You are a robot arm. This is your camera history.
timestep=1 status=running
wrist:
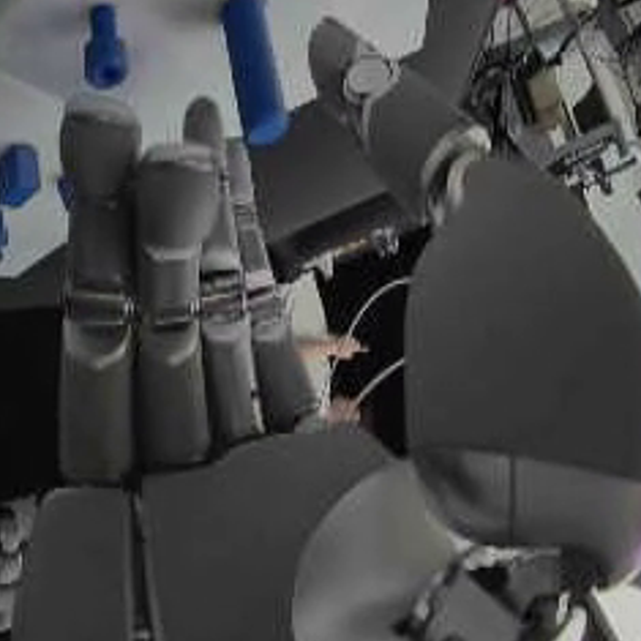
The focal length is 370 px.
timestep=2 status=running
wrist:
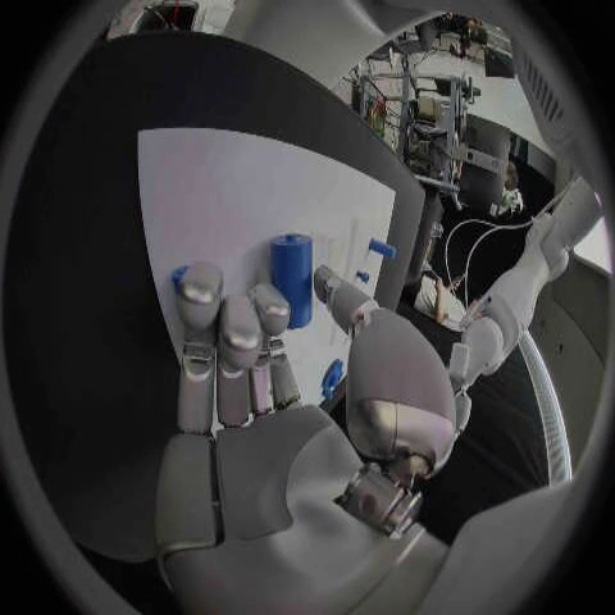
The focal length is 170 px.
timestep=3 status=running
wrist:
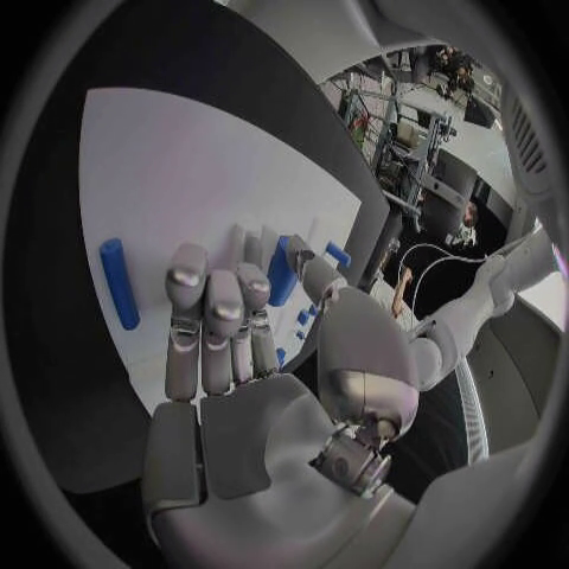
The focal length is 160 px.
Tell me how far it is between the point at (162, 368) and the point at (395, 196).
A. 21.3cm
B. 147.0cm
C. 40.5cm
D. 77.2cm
B. 147.0cm
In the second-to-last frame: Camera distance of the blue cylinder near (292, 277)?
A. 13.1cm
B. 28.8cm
A. 13.1cm
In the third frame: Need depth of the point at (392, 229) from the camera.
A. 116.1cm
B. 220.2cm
A. 116.1cm
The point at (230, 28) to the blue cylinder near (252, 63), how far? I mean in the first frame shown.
1.6cm
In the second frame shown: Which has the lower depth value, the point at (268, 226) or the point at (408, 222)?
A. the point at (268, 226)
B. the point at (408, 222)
A. the point at (268, 226)
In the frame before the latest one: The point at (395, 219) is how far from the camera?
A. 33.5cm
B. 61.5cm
A. 33.5cm
